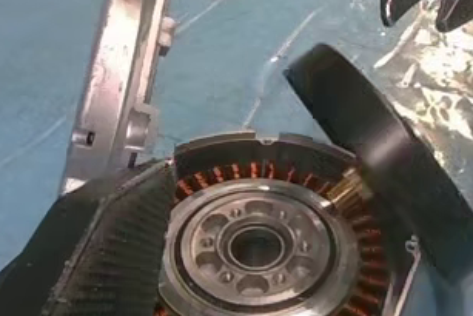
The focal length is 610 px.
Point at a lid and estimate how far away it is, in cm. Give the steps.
Location: (359, 119)
Endpoints: (365, 180), (418, 138)
Size in the image = sqrt((418 - 365)^2 + (180 - 138)^2) = 68 px
Physical size: about 2.0 cm
Distance from the camera = focal length * physical size / size in the image = 610 * 2.0 / 68 = 17.9 cm
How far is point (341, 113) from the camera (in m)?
0.179
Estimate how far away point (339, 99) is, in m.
0.181
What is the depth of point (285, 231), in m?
0.179
